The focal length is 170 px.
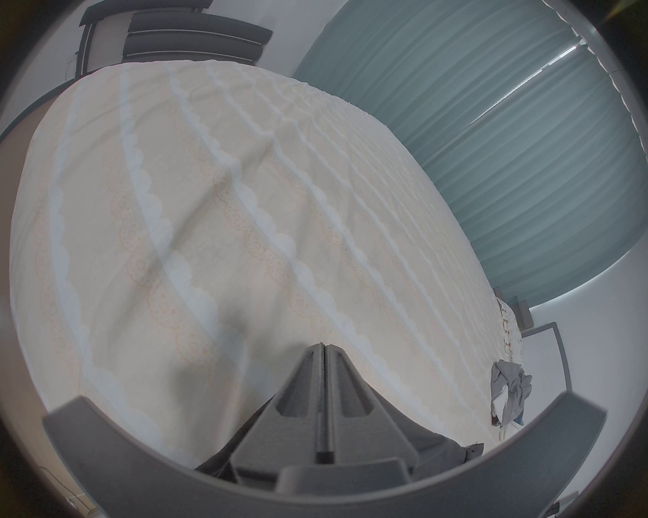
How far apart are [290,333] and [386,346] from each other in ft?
0.354

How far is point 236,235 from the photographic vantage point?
0.404ft

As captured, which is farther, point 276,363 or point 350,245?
point 350,245

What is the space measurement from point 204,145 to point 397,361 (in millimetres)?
300

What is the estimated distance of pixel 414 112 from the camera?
97.1 cm

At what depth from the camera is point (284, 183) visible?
0.173m

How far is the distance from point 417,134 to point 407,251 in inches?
52.74

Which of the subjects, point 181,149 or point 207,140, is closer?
point 181,149

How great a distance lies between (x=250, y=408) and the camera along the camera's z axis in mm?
82

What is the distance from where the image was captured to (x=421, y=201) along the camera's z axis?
486 millimetres

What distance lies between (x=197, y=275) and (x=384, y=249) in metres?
0.216

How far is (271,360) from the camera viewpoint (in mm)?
102

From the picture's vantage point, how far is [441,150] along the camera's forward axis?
3.281 ft

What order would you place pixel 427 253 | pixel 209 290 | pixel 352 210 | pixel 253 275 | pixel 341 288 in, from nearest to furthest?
pixel 209 290 < pixel 253 275 < pixel 341 288 < pixel 352 210 < pixel 427 253

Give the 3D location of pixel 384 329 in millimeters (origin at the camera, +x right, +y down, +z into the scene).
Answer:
(66, 75, 173)

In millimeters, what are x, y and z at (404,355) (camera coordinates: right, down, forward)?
(94, 110, 174)

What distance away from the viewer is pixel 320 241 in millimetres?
171

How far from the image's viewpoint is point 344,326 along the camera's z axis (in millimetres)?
146

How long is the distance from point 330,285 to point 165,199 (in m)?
0.150

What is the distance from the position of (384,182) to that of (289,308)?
33.8cm

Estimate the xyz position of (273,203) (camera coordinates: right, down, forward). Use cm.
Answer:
(-4.5, -5.1, 15.5)

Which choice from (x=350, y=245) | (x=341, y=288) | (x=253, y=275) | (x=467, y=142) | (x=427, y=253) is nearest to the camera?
(x=253, y=275)

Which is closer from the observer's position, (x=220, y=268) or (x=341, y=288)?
(x=220, y=268)
